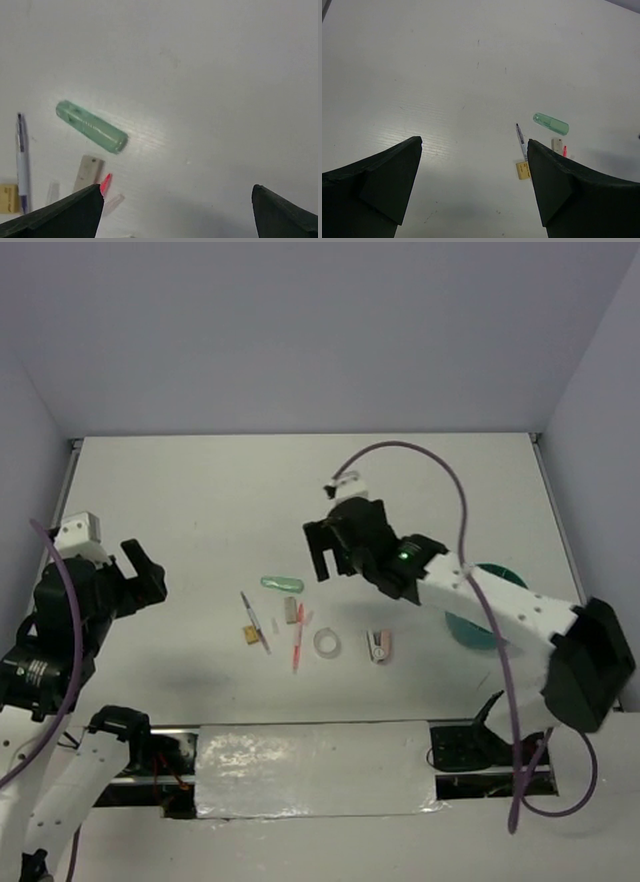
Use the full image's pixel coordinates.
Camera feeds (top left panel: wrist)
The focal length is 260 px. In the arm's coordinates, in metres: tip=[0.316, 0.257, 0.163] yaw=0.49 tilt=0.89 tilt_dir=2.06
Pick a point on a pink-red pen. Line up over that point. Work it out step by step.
Pink-red pen: pixel (106, 185)
Going straight down, the gripper lands at: (182, 177)
Offset right in the picture ≈ -0.087 m
Offset up in the picture ≈ -0.009 m
Picture right, in the arm's axes = (cos(yaw), sin(yaw)) = (cos(0.49), sin(0.49)) = (0.882, 0.471)
Picture up, in the arm's axes = (-sin(yaw), cos(yaw)) = (-0.471, 0.882)
Move = offset right · picture right + offset up · picture up = -0.087 · (0.882, 0.471) + (-0.009) · (-0.471, 0.882) = (-0.072, -0.049) m
New position = tip + move = (0.316, 0.257) + (-0.072, -0.049) = (0.244, 0.208) m
Length of the move = √((-0.072)² + (-0.049)²) = 0.087 m
Lined up already (within 0.02 m)? 0.087 ≥ 0.02, so no
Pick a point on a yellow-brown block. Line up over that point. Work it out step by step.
Yellow-brown block: pixel (6, 199)
Going straight down, the gripper lands at: (182, 177)
Offset right in the picture ≈ -0.193 m
Offset up in the picture ≈ -0.025 m
Picture right, in the arm's axes = (cos(yaw), sin(yaw)) = (cos(0.49), sin(0.49)) = (0.882, 0.471)
Picture up, in the arm's axes = (-sin(yaw), cos(yaw)) = (-0.471, 0.882)
Move = offset right · picture right + offset up · picture up = -0.193 · (0.882, 0.471) + (-0.025) · (-0.471, 0.882) = (-0.158, -0.113) m
New position = tip + move = (0.316, 0.257) + (-0.158, -0.113) = (0.158, 0.144) m
Length of the move = √((-0.158)² + (-0.113)²) = 0.194 m
Lined up already (within 0.02 m)? 0.194 ≥ 0.02, so no
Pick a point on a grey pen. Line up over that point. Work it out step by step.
Grey pen: pixel (22, 169)
Going straight down, the gripper lands at: (182, 177)
Offset right in the picture ≈ -0.181 m
Offset up in the picture ≈ 0.008 m
Picture right, in the arm's axes = (cos(yaw), sin(yaw)) = (cos(0.49), sin(0.49)) = (0.882, 0.471)
Picture up, in the arm's axes = (-sin(yaw), cos(yaw)) = (-0.471, 0.882)
Move = offset right · picture right + offset up · picture up = -0.181 · (0.882, 0.471) + 0.008 · (-0.471, 0.882) = (-0.163, -0.078) m
New position = tip + move = (0.316, 0.257) + (-0.163, -0.078) = (0.153, 0.179) m
Length of the move = √((-0.163)² + (-0.078)²) = 0.181 m
Lined up already (within 0.02 m)? 0.181 ≥ 0.02, so no
